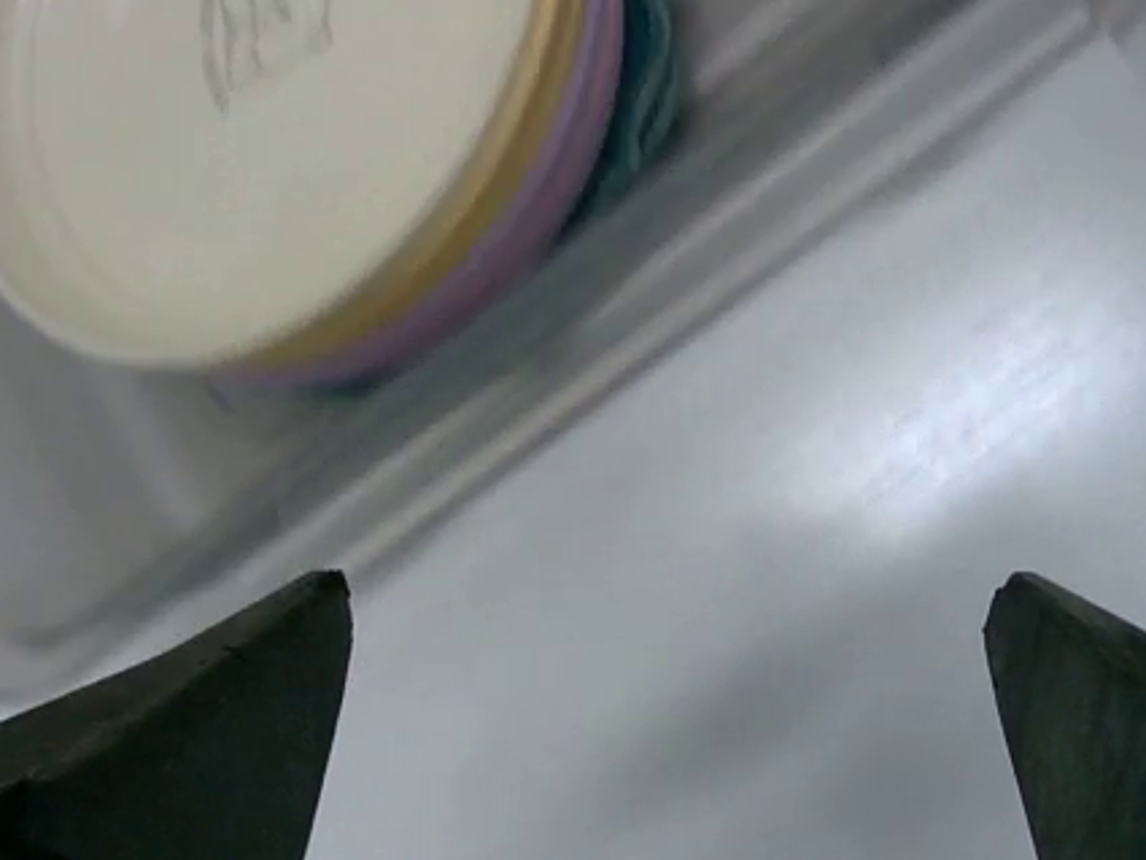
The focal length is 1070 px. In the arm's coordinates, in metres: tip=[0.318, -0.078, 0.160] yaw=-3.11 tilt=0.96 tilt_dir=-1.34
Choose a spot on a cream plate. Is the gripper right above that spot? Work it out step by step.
Cream plate: pixel (233, 4)
Going straight down, the gripper lands at: (836, 557)
Offset right in the picture: about -0.152 m
Offset up in the picture: about 0.155 m
Picture right, in the arm's axes = (cos(yaw), sin(yaw)) = (cos(-3.11), sin(-3.11)) = (-1.000, -0.032)
Picture up, in the arm's axes = (-sin(yaw), cos(yaw)) = (0.032, -1.000)
Move = offset right * picture right + offset up * picture up = -0.152 * (-1.000, -0.032) + 0.155 * (0.032, -1.000) = (0.157, -0.150) m
New position = tip + move = (0.318, -0.078) + (0.157, -0.150) = (0.475, -0.228) m
Distance to move = sqrt(0.157^2 + (-0.150)^2) = 0.217 m
Lined up (within 0.02 m)? 0.217 >= 0.02, so no
